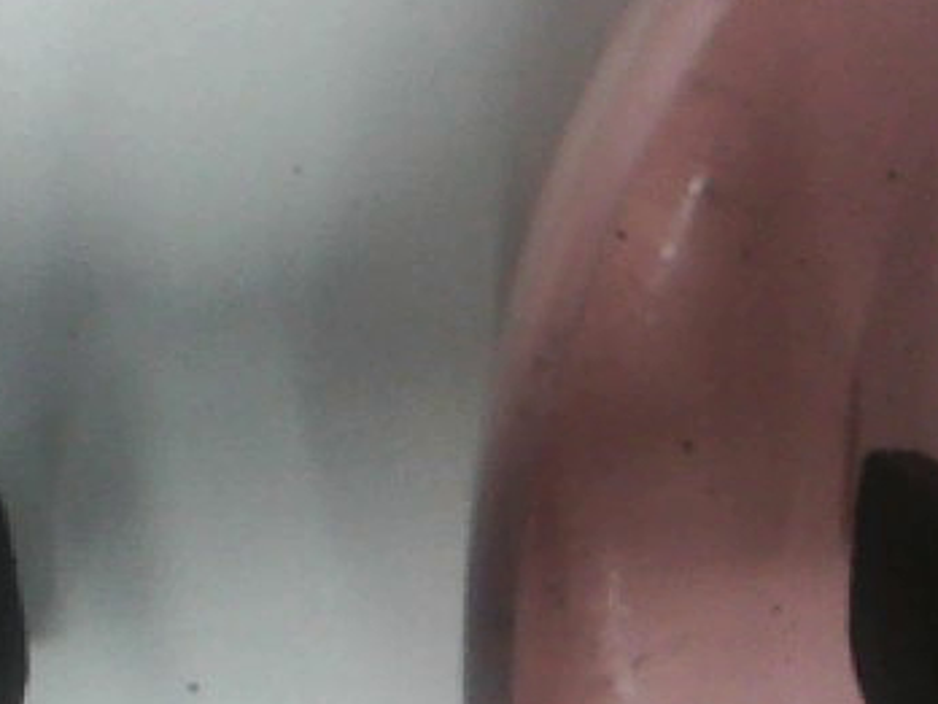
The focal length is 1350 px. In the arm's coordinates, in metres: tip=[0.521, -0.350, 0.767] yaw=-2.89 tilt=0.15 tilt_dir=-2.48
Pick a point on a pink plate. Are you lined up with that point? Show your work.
Pink plate: at (764, 430)
Where the gripper would land: (417, 566)
Error right in the image ~ 0.029 m
Error up in the image ~ 0.014 m
Image right, in the arm's axes = (cos(yaw), sin(yaw)) = (cos(-2.89), sin(-2.89)) = (-0.969, -0.249)
Image up, in the arm's axes = (-sin(yaw), cos(yaw)) = (0.249, -0.969)
Move = error right * image right + error up * image up = 0.029 * (-0.969, -0.249) + 0.014 * (0.249, -0.969) = (-0.025, -0.021) m
Goal = tip + move = (0.521, -0.350) + (-0.025, -0.021) = (0.496, -0.371) m
Distance to move = sqrt((-0.025)**2 + (-0.021)**2) = 0.033 m
Lined up (within 0.02 m)? 0.033 >= 0.02, so no
